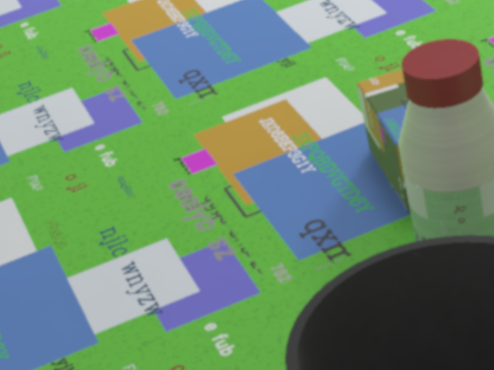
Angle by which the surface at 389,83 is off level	0°
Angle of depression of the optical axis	33°
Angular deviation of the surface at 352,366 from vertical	1°
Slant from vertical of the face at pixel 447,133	20°
